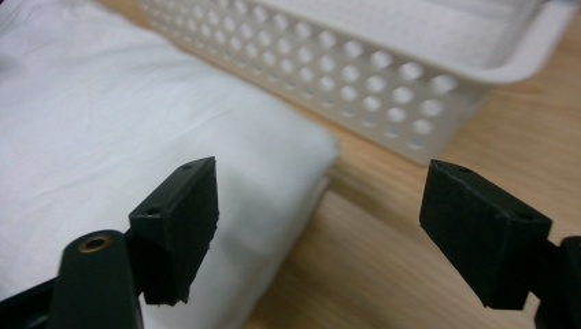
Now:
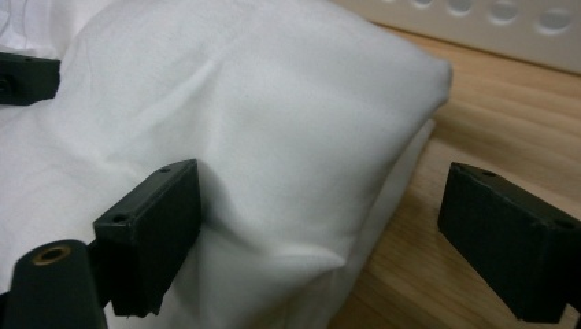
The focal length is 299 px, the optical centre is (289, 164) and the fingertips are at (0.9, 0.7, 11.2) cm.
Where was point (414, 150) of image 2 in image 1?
[316, 194]
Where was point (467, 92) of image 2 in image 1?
[351, 161]
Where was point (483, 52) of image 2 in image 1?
[362, 138]
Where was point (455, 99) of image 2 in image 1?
[344, 165]
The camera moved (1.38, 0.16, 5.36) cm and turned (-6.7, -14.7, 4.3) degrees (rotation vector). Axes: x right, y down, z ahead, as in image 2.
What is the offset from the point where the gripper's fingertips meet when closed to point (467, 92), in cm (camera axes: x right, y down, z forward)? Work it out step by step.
In image 1: (351, 161)
Lens distortion: small, but there's too little parallax to triangulate reliably
Estimated depth ~ 12.2 cm
Right of the camera = (x - centre x) * depth / focal length = (467 - 289) * 12.2 / 299 = 7.3 cm
Down from the camera = (y - centre y) * depth / focal length = (92 - 164) * 12.2 / 299 = -2.9 cm
Offset = (right, down, depth) - fingertips = (7.3, -2.9, 12.2) - (0.9, 0.7, 11.2) = (6.4, -3.6, 1.0) cm
Between the fingers? no
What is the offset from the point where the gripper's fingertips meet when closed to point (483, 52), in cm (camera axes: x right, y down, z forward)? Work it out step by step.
In image 1: (362, 138)
Lens distortion: small
Without the rotation = (362, 138) rotated by (6.7, 14.7, -4.3) degrees = (449, 88)
Shift in y = 88 - 52 = 36 px
Pixels from centre = 88 - 164 = -76 px
Depth = (focal length * move down - pixels from centre * move ahead) / shift = (299 * 0.16 - (-76) * 5.36) / 36 = (47.84 - (-407.36)) / 36 = 455.2 / 36 = 12.6 cm
Right of the camera = (x - centre x) * depth / focal length = (483 - 289) * 12.6 / 299 = 8.2 cm
Down from the camera = (y - centre y) * depth / focal length = (52 - 164) * 12.6 / 299 = -4.7 cm
Offset = (right, down, depth) - fingertips = (8.2, -4.7, 12.6) - (0.9, 0.7, 11.2) = (7.3, -5.4, 1.4) cm
Between the fingers? no
